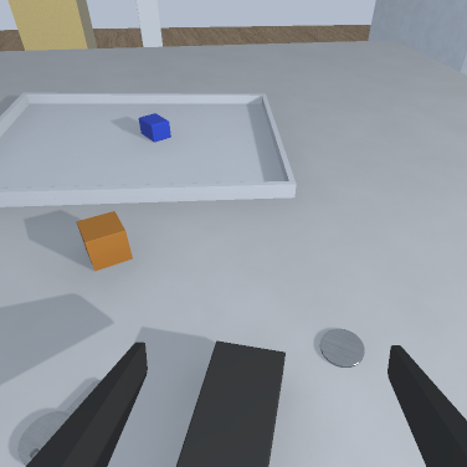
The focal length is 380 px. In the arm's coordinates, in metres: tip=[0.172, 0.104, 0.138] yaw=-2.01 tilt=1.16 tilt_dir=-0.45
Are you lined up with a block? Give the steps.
Block: pixel (230, 440)
Going straight down, the gripper lands at: (263, 415)
Offset right in the image: about -0.013 m
Offset up in the image: about -0.012 m
Image right, in the arm's axes = (cos(yaw), sin(yaw)) = (cos(-2.01), sin(-2.01)) = (-0.425, -0.905)
Image up, in the arm's axes = (-sin(yaw), cos(yaw)) = (0.905, -0.425)
Move = offset right * image right + offset up * image up = -0.013 * (-0.425, -0.905) + (-0.012) * (0.905, -0.425) = (-0.005, 0.017) m
Goal = tip + move = (0.172, 0.104) + (-0.005, 0.017) = (0.167, 0.121) m
Length of the move = sqrt((-0.005)^2 + 0.017^2) = 0.018 m
Lined up (within 0.02 m)? 0.018 < 0.02, so yes
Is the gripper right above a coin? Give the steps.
Coin: pixel (342, 348)
Going straight down, the gripper lands at: (263, 415)
Offset right in the image: about 0.046 m
Offset up in the image: about 0.050 m
Image right, in the arm's axes = (cos(yaw), sin(yaw)) = (cos(-2.01), sin(-2.01)) = (-0.425, -0.905)
Image up, in the arm's axes = (-sin(yaw), cos(yaw)) = (0.905, -0.425)
Move = offset right * image right + offset up * image up = 0.046 * (-0.425, -0.905) + 0.050 * (0.905, -0.425) = (0.026, -0.063) m
Goal = tip + move = (0.172, 0.104) + (0.026, -0.063) = (0.198, 0.041) m
Length of the move = sqrt(0.026^2 + (-0.063)^2) = 0.068 m
Lined up (within 0.02 m)? 0.068 >= 0.02, so no
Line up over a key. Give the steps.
Key: pixel (47, 427)
Going straight down, the gripper lands at: (263, 415)
Offset right in the image: about -0.101 m
Offset up in the image: about 0.000 m
Image right, in the arm's axes = (cos(yaw), sin(yaw)) = (cos(-2.01), sin(-2.01)) = (-0.425, -0.905)
Image up, in the arm's axes = (-sin(yaw), cos(yaw)) = (0.905, -0.425)
Move = offset right * image right + offset up * image up = -0.101 * (-0.425, -0.905) + 0.000 * (0.905, -0.425) = (0.043, 0.091) m
Goal = tip + move = (0.172, 0.104) + (0.043, 0.091) = (0.215, 0.195) m
Length of the move = sqrt(0.043^2 + 0.091^2) = 0.101 m
Lined up before the move (within 0.02 m)? 0.101 >= 0.02, so no
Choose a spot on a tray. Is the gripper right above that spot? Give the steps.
Tray: pixel (121, 153)
Going straight down, the gripper lands at: (263, 415)
Offset right in the image: about -0.144 m
Offset up in the image: about 0.269 m
Image right, in the arm's axes = (cos(yaw), sin(yaw)) = (cos(-2.01), sin(-2.01)) = (-0.425, -0.905)
Image up, in the arm's axes = (-sin(yaw), cos(yaw)) = (0.905, -0.425)
Move = offset right * image right + offset up * image up = -0.144 * (-0.425, -0.905) + 0.269 * (0.905, -0.425) = (0.305, 0.016) m
Goal = tip + move = (0.172, 0.104) + (0.305, 0.016) = (0.477, 0.120) m
Length of the move = sqrt(0.305^2 + 0.016^2) = 0.305 m
Lined up (within 0.02 m)? 0.305 >= 0.02, so no
